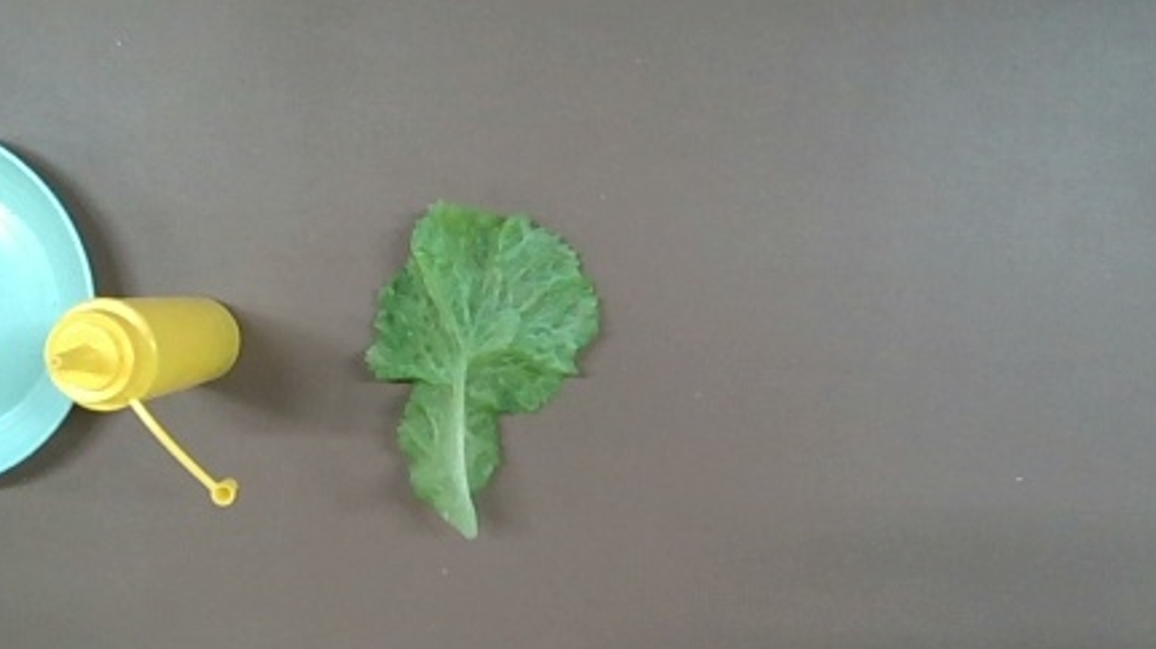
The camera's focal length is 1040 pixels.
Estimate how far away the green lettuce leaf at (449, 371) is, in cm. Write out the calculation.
Actual span ≈ 13.8 cm
Edge pixels: (402, 448), (539, 230)
Span in the image = √((539 - 402)² + (448 - 230)²) = 257 px
Depth = focal length · actual span / span in the image = 1040 · 13.8 / 257 = 55.8 cm
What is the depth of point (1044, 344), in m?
0.561
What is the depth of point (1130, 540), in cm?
57.4
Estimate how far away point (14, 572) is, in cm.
59.6
